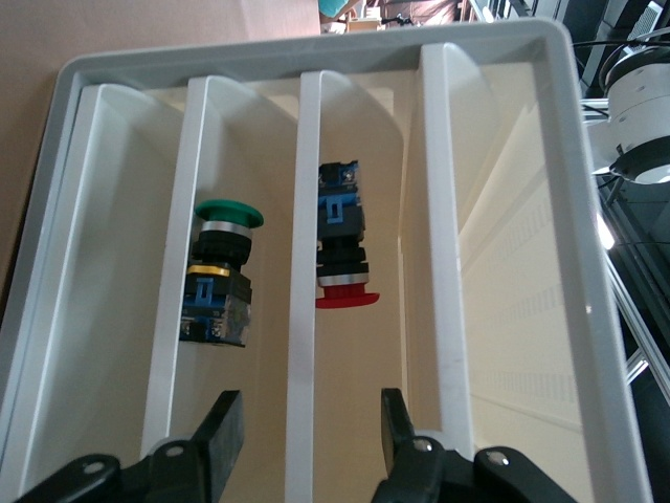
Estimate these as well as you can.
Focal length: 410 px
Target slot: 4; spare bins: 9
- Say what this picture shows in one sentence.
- A robot gripper is held over a pale divided bin containing two push-button switches, one with a green cap and one with a red cap.
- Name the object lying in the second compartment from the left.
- It is a push-button switch with a green mushroom-shaped cap.
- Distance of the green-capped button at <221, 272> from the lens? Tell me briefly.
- 0.204 m or so.
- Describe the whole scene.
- A whitish plastic bin is split by dividers into four long compartments, and the two middle ones each hold a push-button switch while the outer ones are empty. Black gripper fingers reach in from the bottom edge. A brown surface is visible at the upper left, and metal framing and white and black equipment are on the right.
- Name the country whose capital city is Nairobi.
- Kenya
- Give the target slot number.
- The target slot is 4.
